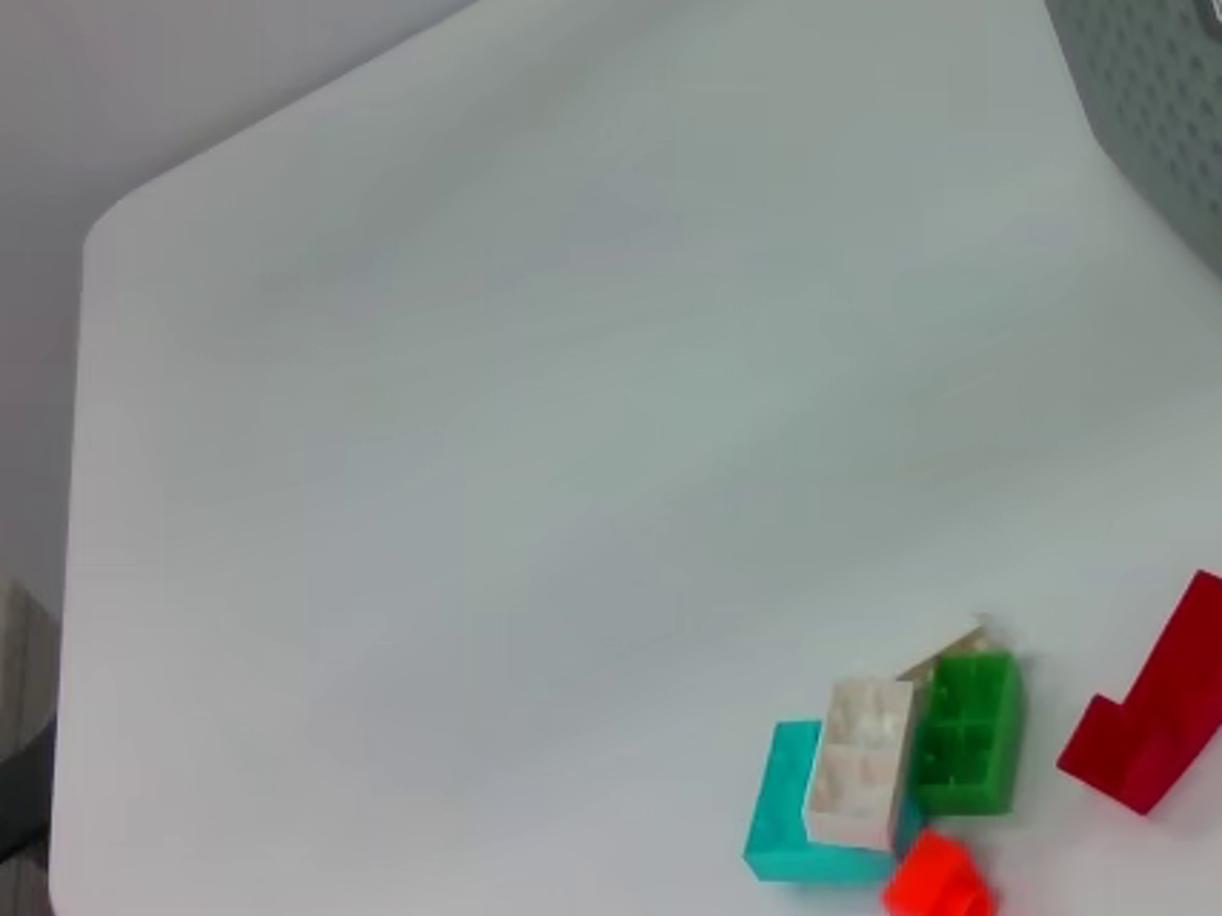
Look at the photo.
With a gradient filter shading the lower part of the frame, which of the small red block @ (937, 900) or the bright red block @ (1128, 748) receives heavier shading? the small red block
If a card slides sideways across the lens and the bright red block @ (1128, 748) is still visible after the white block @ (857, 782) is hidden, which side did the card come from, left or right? left
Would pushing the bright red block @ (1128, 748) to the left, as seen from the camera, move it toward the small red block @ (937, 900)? yes
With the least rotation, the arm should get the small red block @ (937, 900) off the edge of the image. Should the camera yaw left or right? left
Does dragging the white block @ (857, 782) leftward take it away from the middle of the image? no
